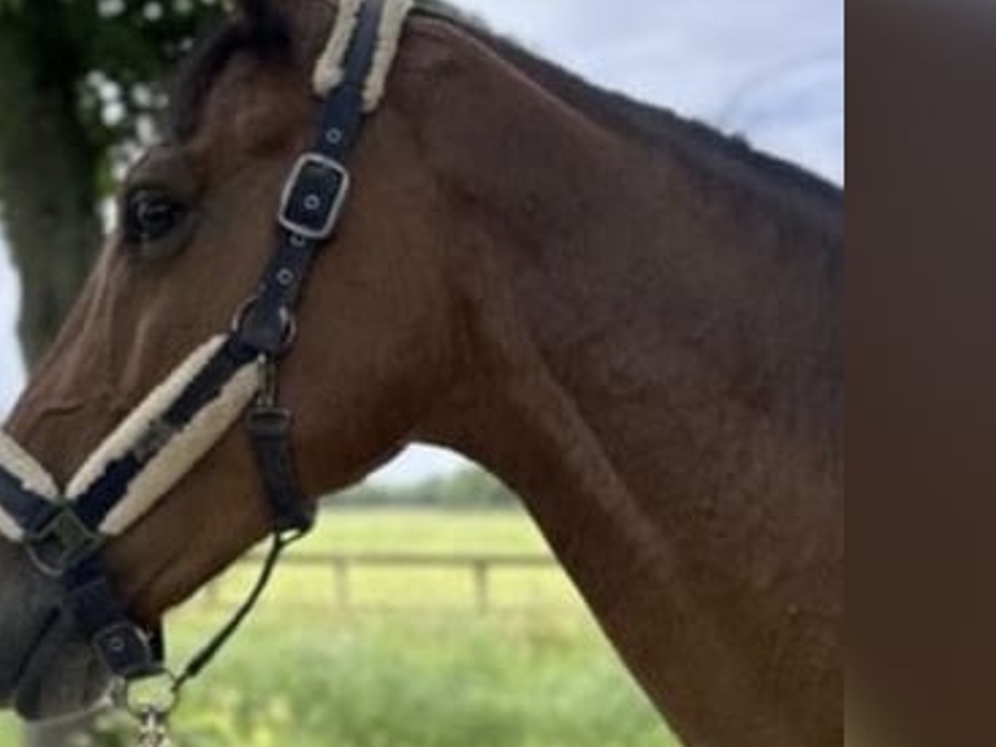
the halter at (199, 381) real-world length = 54 cm
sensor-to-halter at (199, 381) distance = 184 cm
